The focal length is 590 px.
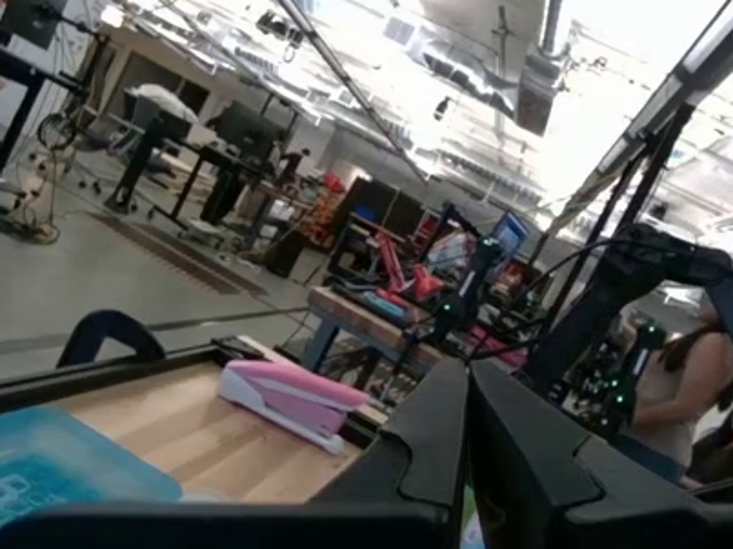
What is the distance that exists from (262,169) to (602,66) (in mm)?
2650

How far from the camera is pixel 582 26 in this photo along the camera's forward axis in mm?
3311

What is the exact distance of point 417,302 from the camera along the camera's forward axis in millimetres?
2153

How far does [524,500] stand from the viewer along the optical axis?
0.069 meters

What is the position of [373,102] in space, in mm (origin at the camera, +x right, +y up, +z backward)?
(72, 1420, -4918)

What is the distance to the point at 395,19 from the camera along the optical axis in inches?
183.25

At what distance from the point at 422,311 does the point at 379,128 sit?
3134mm

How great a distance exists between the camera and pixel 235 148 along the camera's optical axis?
4.772m

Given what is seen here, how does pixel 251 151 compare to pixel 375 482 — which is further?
pixel 251 151

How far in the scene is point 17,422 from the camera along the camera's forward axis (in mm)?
453

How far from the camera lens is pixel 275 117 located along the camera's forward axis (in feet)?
17.110

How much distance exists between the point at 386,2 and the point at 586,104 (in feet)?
5.762

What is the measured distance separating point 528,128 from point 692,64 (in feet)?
7.986

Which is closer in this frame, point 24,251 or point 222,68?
point 24,251

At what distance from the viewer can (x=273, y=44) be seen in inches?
194.22

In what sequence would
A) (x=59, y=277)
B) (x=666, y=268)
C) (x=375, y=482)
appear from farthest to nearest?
(x=59, y=277) > (x=666, y=268) > (x=375, y=482)

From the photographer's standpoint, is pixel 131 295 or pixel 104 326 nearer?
pixel 104 326

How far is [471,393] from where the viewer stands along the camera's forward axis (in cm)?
9.0

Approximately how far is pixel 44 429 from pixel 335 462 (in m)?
0.312

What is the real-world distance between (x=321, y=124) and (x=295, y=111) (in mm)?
236

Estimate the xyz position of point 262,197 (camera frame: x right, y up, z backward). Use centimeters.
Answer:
(-83.9, 63.5, -497.6)

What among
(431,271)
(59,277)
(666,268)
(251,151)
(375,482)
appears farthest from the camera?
(251,151)

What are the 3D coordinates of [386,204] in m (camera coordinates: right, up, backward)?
(0.169, 0.549, -4.667)
